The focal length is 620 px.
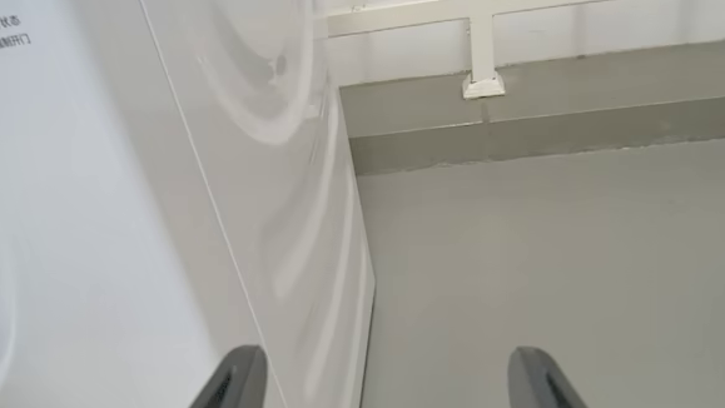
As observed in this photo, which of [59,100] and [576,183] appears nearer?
[59,100]

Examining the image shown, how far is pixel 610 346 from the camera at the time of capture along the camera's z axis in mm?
641

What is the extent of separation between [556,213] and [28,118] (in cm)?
74.6

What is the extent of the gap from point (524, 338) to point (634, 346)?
11.4 centimetres

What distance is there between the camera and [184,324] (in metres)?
0.289

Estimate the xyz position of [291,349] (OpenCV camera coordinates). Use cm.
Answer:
(-4.8, 10.0, 41.1)

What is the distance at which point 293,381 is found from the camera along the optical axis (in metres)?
0.411

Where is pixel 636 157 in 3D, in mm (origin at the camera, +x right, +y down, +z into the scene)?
(426, -70, 955)

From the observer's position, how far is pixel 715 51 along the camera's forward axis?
108.6 centimetres

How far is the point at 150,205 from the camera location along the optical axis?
258 mm

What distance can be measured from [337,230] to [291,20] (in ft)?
0.645

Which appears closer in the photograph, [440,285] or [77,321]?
[77,321]

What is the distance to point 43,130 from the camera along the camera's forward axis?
241 mm

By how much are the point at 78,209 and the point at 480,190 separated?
75.4 cm

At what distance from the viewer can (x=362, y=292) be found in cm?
68.6

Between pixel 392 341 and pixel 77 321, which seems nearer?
pixel 77 321

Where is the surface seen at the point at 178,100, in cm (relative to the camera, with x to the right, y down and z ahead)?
(-8.3, -4.6, 28.4)

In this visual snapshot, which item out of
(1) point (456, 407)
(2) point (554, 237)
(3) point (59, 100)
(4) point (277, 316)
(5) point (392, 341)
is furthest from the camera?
(2) point (554, 237)

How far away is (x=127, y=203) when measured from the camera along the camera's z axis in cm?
25.5

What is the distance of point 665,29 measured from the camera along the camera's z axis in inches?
44.55

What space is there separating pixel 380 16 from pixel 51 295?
836mm

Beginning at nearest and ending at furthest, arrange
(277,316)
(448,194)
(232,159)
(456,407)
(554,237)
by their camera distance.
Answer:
(232,159), (277,316), (456,407), (554,237), (448,194)

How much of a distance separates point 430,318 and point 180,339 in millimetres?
470
